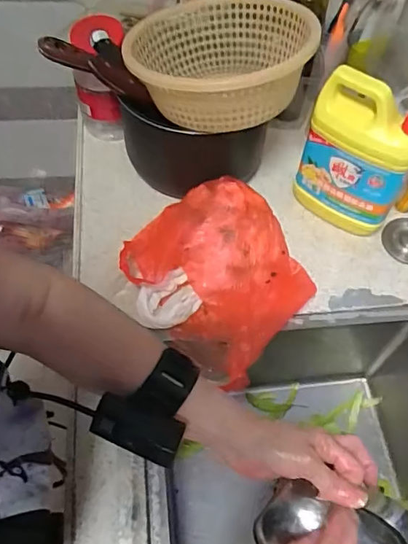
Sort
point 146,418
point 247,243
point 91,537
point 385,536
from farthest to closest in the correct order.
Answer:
point 247,243 > point 91,537 > point 385,536 > point 146,418

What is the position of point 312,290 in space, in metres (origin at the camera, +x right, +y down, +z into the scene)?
(0.148, 0.025, 0.669)

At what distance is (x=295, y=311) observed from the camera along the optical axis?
0.660m

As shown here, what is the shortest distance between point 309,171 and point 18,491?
0.543 meters

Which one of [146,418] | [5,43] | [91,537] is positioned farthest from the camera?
[5,43]

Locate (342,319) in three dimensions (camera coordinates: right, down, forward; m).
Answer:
(0.190, 0.065, 0.678)

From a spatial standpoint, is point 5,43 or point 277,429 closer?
point 277,429

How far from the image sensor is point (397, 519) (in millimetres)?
375

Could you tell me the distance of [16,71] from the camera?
1185 mm

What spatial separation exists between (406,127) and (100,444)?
520mm

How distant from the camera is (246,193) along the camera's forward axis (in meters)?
0.685

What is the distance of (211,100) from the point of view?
1.900 ft

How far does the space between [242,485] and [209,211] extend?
1.464 ft

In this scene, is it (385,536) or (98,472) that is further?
(98,472)

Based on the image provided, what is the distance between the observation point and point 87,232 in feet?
2.457

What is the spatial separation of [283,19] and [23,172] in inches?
39.50

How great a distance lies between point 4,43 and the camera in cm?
113.3

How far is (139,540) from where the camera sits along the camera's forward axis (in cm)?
52.2

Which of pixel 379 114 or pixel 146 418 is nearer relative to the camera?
pixel 146 418

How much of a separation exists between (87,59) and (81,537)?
563 millimetres

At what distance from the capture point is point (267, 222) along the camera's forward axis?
2.212ft

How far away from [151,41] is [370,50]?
329mm

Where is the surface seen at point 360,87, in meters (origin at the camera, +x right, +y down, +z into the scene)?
(0.189, -0.223, 0.602)
